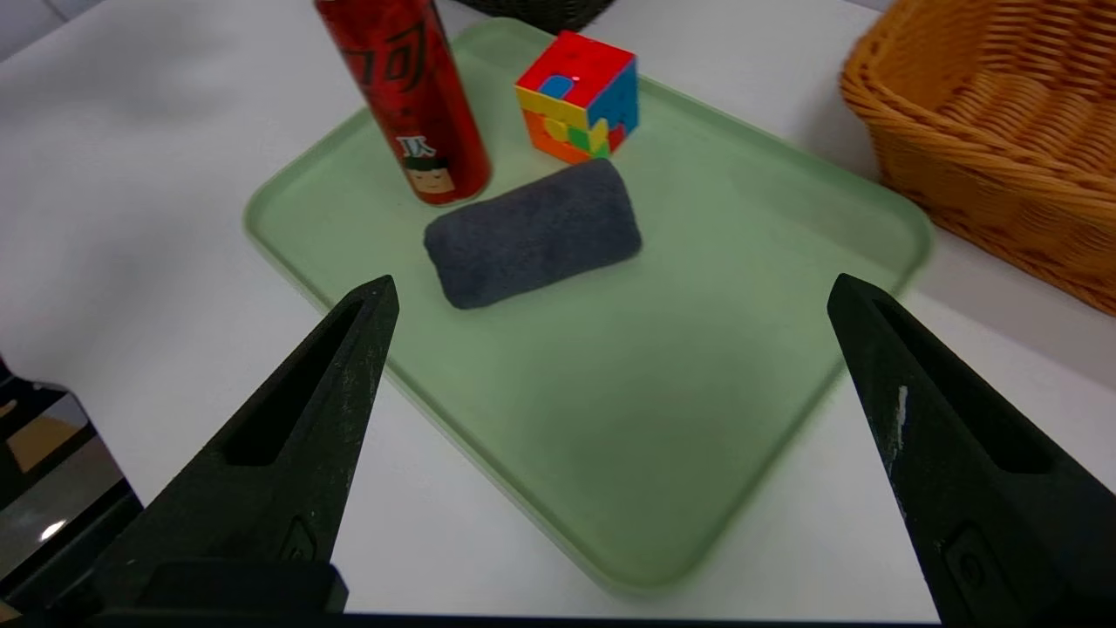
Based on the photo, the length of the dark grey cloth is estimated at 4.4 inches.
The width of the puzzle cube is 3.3 inches.
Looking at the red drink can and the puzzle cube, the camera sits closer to the red drink can.
